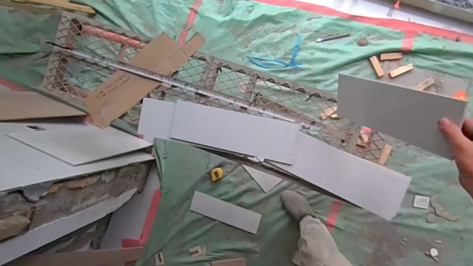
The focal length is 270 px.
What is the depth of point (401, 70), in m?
1.324
